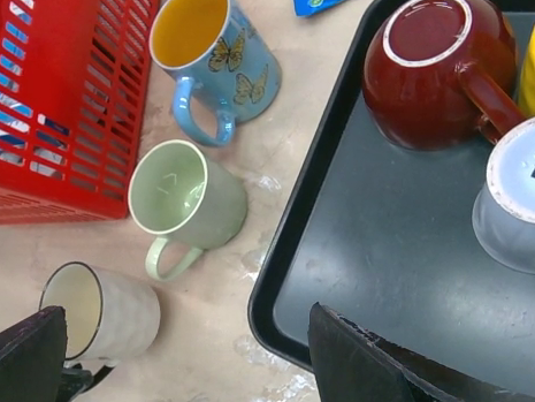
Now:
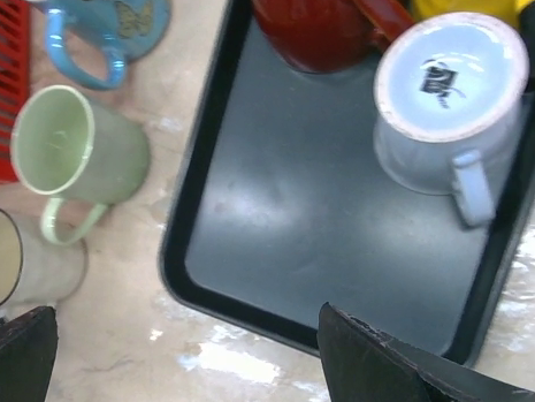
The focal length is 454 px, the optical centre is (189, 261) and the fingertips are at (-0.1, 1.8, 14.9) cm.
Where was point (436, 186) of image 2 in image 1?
out of view
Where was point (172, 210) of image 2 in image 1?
[265, 260]
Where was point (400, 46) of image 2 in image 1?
[514, 135]
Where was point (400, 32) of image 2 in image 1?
[514, 123]
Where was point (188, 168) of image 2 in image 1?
[284, 224]
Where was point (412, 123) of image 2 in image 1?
[521, 205]
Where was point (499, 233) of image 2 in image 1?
out of view
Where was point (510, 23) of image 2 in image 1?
out of view
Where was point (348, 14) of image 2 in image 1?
[455, 101]
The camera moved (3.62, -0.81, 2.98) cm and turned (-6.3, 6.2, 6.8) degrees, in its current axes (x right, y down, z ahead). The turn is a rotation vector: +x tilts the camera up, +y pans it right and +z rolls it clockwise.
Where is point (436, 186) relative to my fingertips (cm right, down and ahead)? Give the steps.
Match in image 1: out of view, so can't triangulate
Depth by eye ≈ 29.3 cm
Right of the camera ≈ 16.1 cm
Down from the camera ≈ -4.9 cm
From the fingertips = (right, down, depth) − fingertips = (16.1, -4.9, 29.3) − (-0.1, 1.8, 14.9) = (16.2, -6.7, 14.4) cm
Between the fingers? no
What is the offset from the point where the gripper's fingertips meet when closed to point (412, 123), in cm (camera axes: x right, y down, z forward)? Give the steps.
Match in image 1: (521, 205)
Lens distortion: small, but the parallax is too slight for a reliable depth
Depth by eye ≈ 23.2 cm
Right of the camera = (x − centre x) × depth / focal length = (412 − 189) × 23.2 / 454 = 11.4 cm
Down from the camera = (y − centre y) × depth / focal length = (123 − 261) × 23.2 / 454 = -7.1 cm
From the fingertips = (right, down, depth) − fingertips = (11.4, -7.1, 23.2) − (-0.1, 1.8, 14.9) = (11.5, -8.9, 8.3) cm
Between the fingers? no
